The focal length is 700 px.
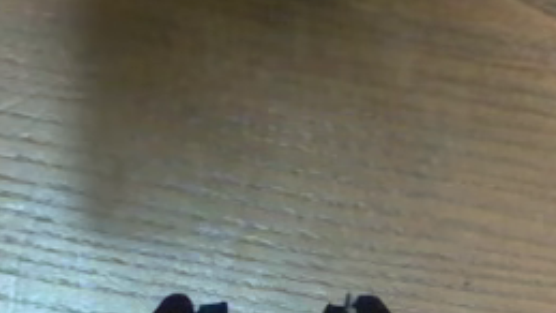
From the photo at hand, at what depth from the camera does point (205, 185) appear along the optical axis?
15.3cm

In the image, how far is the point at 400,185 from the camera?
0.159m

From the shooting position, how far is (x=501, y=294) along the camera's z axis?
0.167 metres

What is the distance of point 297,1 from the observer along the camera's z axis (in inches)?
5.86

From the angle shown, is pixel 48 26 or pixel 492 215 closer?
pixel 48 26

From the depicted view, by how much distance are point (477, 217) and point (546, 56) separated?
40mm

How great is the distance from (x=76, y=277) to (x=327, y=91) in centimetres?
6.8

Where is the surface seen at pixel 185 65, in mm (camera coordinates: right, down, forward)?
(-20, -20, 148)

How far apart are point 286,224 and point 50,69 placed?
6.1 centimetres

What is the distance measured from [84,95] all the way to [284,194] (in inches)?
1.89

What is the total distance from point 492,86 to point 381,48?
0.028 m

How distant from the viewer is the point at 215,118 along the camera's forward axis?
0.495 feet

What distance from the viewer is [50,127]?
0.146 meters

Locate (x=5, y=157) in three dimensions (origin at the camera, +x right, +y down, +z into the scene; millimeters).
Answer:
(-57, 0, 146)

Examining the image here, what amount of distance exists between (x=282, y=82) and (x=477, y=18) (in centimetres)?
4.7

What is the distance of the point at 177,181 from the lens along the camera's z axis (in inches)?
5.98

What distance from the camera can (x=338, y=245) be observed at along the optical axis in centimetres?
16.0

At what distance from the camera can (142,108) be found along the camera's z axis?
0.148 metres

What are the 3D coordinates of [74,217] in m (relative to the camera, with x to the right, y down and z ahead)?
(-0.044, 0.013, 0.150)
